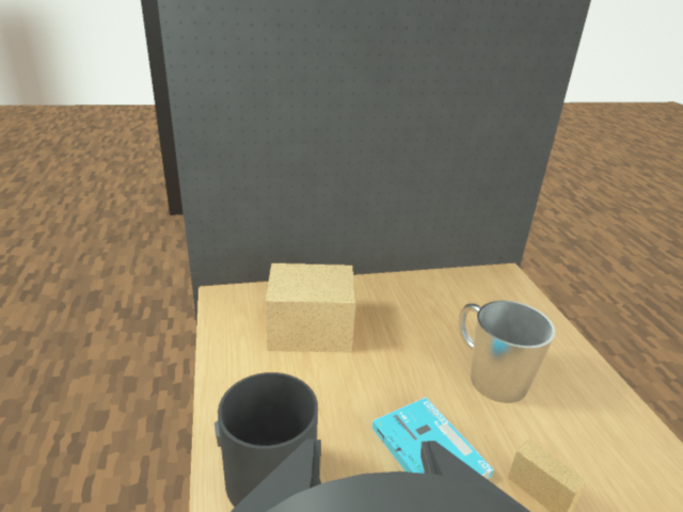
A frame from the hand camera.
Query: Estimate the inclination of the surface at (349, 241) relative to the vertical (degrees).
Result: about 0 degrees
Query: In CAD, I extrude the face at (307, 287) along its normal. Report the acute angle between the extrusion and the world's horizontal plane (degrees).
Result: about 90 degrees
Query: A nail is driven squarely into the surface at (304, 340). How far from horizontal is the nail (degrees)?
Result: about 0 degrees
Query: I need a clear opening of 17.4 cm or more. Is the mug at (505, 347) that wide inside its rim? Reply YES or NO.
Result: NO
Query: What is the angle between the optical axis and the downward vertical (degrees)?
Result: about 59 degrees
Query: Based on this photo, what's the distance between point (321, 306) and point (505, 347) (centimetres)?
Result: about 22.5 cm
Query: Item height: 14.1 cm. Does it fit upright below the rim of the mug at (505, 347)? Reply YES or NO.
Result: NO
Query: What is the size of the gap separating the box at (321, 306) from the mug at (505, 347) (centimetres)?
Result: about 14.1 cm
